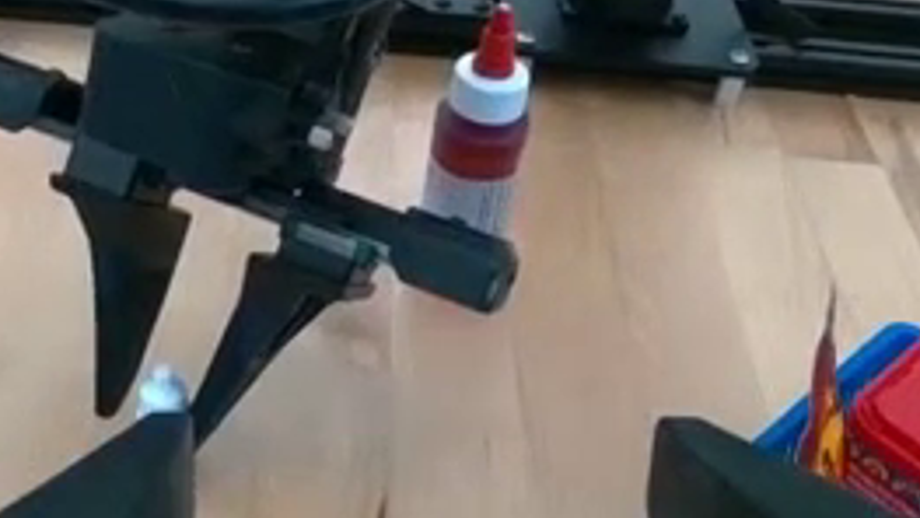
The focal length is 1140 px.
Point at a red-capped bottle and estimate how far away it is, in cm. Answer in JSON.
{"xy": [473, 134], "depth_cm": 41.0}
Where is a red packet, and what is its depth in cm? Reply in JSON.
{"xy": [827, 435], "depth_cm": 31.3}
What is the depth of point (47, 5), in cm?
57.9
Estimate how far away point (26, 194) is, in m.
0.487
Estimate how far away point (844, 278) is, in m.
0.483
